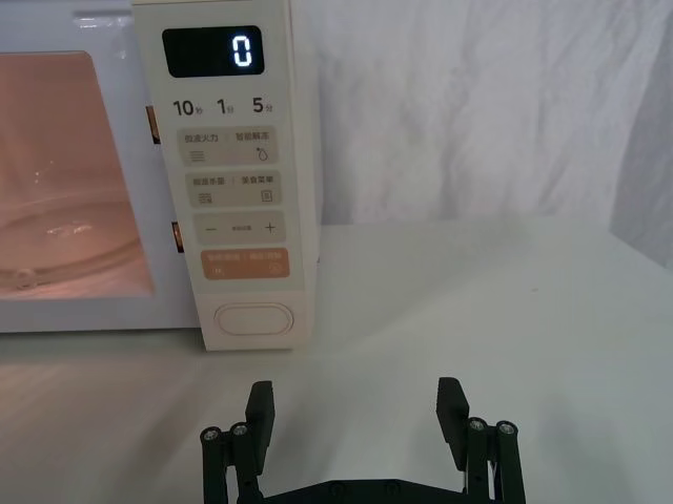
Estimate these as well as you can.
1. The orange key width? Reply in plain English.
roughly 2.1 cm
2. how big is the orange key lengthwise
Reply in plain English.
I'd put the orange key at 5.8 cm.
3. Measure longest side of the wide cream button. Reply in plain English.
Approximately 5.6 cm.
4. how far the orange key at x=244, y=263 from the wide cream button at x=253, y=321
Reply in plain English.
Estimated: 4.9 cm.
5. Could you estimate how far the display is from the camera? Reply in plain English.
That's 21.9 cm.
